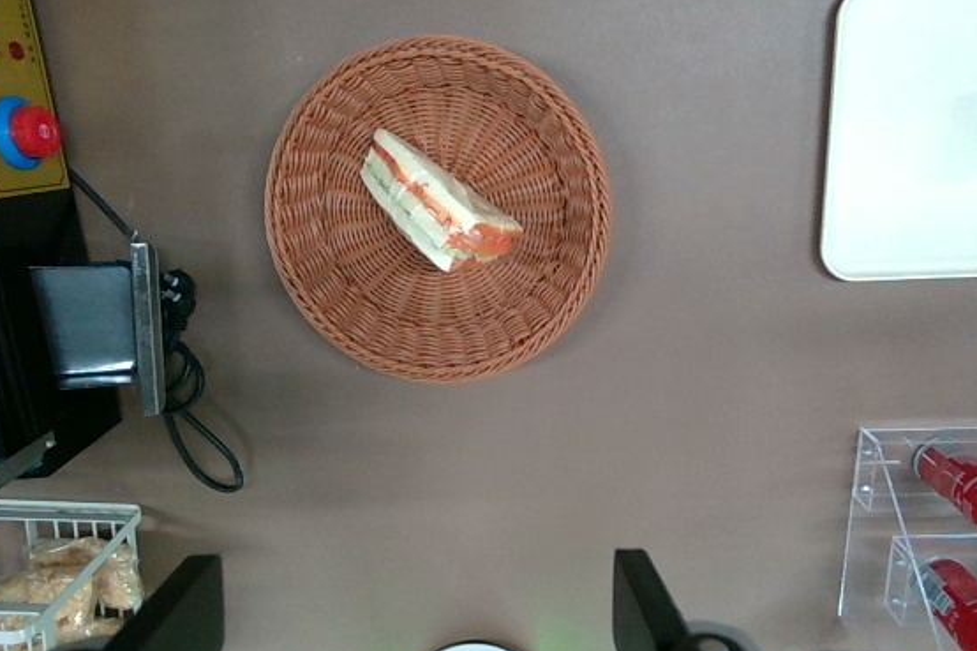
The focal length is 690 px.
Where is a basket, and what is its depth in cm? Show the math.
Location: (466, 101)
Edges: (423, 380), (452, 37)
Apparent span = √((452 − 423)² + (380 − 37)²) = 344 px
Real span ≈ 29.2 cm
Distance from the camera = focal length × real span ÷ apparent span = 690 × 29.2 ÷ 344 = 58.6 cm
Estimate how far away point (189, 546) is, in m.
0.72
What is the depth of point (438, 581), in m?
0.73
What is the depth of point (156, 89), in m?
0.61
